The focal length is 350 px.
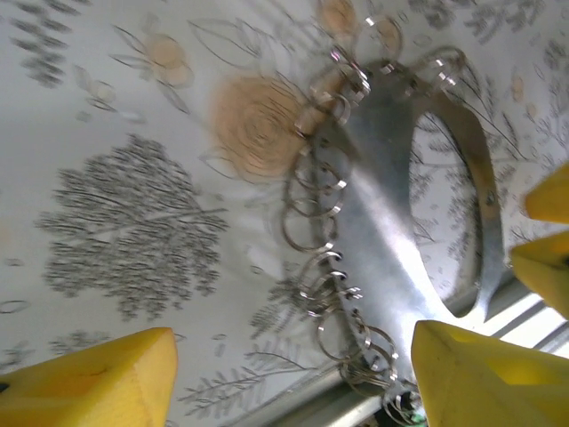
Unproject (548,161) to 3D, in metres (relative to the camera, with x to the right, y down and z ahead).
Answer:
(0.168, -0.034, 0.220)

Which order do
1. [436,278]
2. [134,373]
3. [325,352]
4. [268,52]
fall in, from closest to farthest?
[134,373]
[268,52]
[325,352]
[436,278]

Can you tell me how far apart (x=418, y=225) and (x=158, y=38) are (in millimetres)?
141

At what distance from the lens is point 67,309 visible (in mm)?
112

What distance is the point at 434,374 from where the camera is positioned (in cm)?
7.7

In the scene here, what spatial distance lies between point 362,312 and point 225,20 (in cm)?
13.7

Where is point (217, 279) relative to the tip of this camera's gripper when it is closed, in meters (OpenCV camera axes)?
(-0.029, -0.009, 0.040)

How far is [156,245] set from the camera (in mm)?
122

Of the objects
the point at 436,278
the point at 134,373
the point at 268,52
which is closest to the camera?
the point at 134,373

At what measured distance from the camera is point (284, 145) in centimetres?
13.9

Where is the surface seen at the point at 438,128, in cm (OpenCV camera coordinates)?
(7.7, -4.3, 17.5)

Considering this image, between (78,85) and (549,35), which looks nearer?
(78,85)

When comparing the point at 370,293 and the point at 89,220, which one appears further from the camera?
the point at 370,293

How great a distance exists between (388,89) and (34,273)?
0.15 m

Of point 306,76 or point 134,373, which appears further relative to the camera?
point 306,76

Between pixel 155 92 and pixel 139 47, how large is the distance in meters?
0.01

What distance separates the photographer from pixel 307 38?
0.454 ft

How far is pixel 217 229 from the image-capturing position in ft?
0.43

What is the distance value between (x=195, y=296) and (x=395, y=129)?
0.379 ft

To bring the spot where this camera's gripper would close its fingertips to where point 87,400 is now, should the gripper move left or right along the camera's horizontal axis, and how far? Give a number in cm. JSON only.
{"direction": "left", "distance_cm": 3.7}

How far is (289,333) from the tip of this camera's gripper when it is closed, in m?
0.06

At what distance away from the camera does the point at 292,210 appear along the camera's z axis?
5.67 inches

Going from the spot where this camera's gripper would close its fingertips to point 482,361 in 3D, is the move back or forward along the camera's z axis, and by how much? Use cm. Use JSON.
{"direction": "back", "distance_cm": 2.5}

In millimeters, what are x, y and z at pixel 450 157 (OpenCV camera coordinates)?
(85, -30, 181)

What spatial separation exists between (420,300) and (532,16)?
0.572 feet

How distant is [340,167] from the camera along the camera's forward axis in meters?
0.15

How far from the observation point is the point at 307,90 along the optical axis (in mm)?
141
